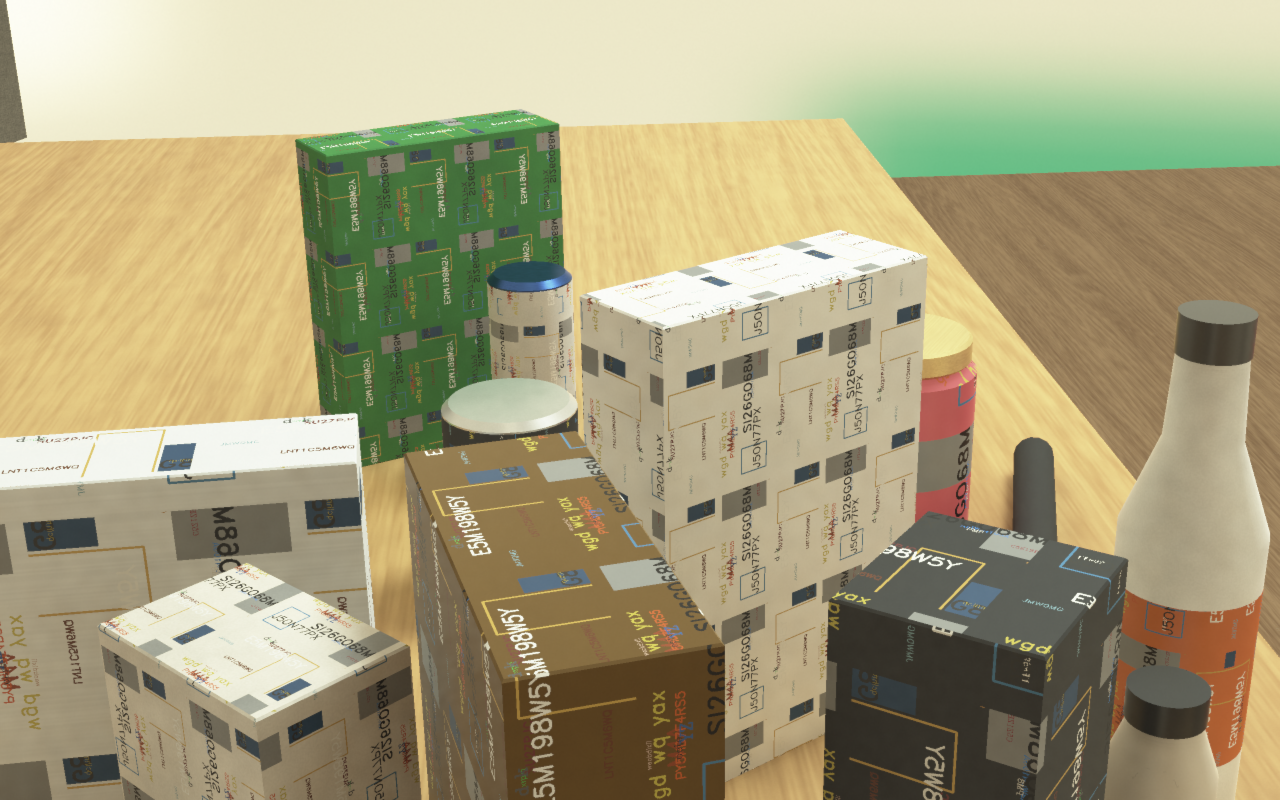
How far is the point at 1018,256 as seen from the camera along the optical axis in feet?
14.645

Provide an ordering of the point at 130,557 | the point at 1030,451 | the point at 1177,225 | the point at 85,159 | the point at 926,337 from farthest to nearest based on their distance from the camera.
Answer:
the point at 1177,225 → the point at 85,159 → the point at 1030,451 → the point at 926,337 → the point at 130,557

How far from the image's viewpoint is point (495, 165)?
42.66 inches

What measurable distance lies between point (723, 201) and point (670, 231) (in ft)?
0.397

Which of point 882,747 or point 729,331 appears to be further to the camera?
point 729,331

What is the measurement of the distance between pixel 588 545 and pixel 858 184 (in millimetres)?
1285

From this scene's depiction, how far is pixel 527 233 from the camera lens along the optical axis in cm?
111.1

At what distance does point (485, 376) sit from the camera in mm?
1129

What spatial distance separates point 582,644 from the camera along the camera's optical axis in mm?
477

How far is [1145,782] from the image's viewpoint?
614mm

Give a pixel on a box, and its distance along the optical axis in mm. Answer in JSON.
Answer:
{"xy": [764, 448], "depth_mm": 718}

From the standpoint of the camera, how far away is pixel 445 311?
1.098 m

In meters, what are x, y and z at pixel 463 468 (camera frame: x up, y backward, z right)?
(-0.024, -0.593, -0.062)

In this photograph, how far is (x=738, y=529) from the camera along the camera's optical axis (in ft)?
2.371

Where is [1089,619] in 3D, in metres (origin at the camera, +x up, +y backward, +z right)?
(-0.066, -0.506, 0.135)

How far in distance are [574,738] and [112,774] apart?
329 mm

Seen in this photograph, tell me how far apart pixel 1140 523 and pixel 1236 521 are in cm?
3.7

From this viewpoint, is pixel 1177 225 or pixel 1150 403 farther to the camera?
pixel 1177 225
